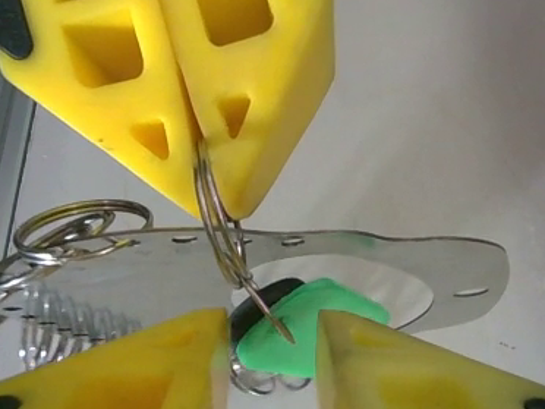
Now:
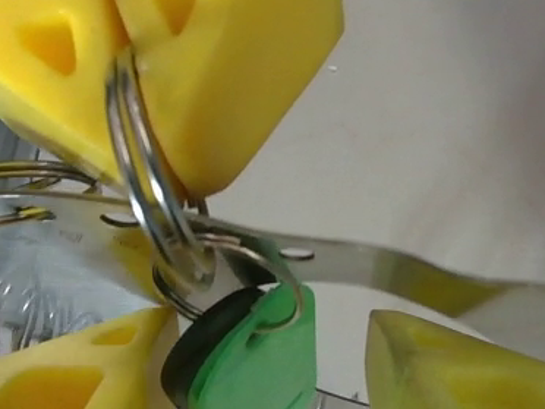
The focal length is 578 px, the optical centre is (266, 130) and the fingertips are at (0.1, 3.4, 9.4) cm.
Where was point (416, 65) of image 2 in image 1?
[405, 21]
